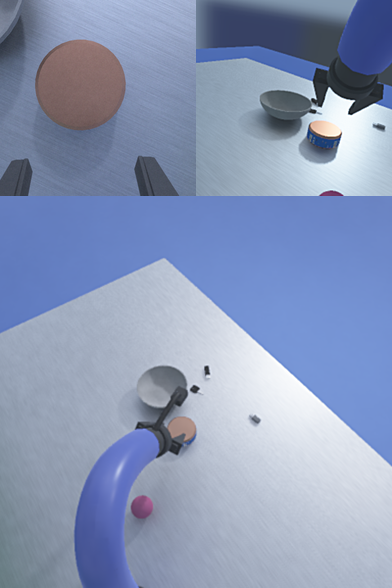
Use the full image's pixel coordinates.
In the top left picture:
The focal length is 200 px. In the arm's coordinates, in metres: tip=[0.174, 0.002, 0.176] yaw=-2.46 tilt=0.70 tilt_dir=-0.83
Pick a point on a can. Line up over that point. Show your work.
Can: at (80, 84)
Going straight down, the gripper lands at: (88, 128)
Offset right in the image ≈ -0.005 m
Offset up in the image ≈ 0.046 m
Image right, in the arm's axes = (cos(yaw), sin(yaw)) = (cos(-2.46), sin(-2.46)) = (-0.777, -0.630)
Image up, in the arm's axes = (-sin(yaw), cos(yaw)) = (0.630, -0.777)
Move = offset right × image right + offset up × image up = -0.005 × (-0.777, -0.630) + 0.046 × (0.630, -0.777) = (0.033, -0.033) m
Target = tip + move = (0.174, 0.002) + (0.033, -0.033) = (0.207, -0.031) m
Distance to move = √(0.033² + (-0.033)²) = 0.047 m
Lined up before moving (within 0.02 m)? 0.047 ≥ 0.02, so no
